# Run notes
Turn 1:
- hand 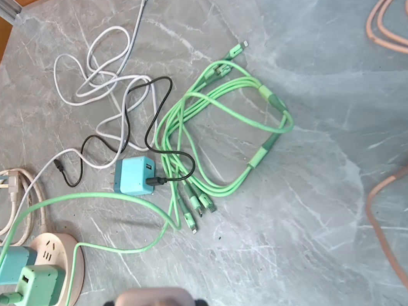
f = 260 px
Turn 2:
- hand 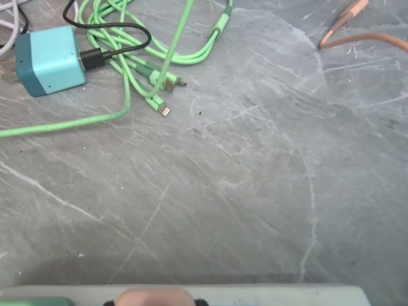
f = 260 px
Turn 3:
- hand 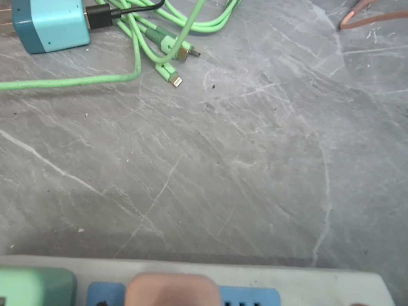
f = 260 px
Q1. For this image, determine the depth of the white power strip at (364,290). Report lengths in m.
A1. Roughly 0.129 meters.

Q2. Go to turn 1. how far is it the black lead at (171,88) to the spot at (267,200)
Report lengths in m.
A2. Roughly 0.169 meters.

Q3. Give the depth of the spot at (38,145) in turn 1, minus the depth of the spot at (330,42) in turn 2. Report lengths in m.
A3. 0.168 meters.

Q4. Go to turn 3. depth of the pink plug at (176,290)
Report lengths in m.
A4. Roughly 0.078 meters.

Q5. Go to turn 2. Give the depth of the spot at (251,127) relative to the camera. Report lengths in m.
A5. Roughly 0.207 meters.

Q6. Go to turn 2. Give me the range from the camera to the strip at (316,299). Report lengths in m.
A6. Roughly 0.131 meters.

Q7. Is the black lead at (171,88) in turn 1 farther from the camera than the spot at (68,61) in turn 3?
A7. Yep.

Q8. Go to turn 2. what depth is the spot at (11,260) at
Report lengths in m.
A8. Roughly 0.135 meters.

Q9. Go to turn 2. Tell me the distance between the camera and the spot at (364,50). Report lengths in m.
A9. Roughly 0.263 meters.

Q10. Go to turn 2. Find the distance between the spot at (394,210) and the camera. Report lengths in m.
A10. Roughly 0.193 meters.

